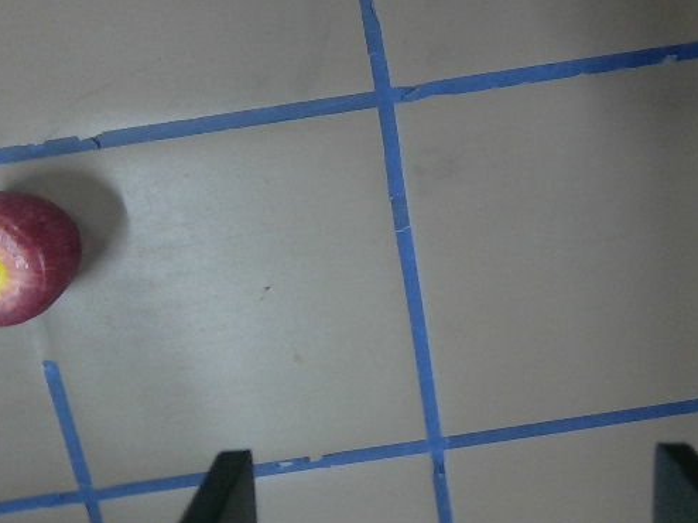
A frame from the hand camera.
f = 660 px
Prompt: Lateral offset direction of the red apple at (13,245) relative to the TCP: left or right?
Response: Left

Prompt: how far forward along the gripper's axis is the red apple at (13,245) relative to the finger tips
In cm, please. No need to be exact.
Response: ~20 cm

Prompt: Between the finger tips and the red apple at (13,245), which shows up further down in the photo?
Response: The finger tips

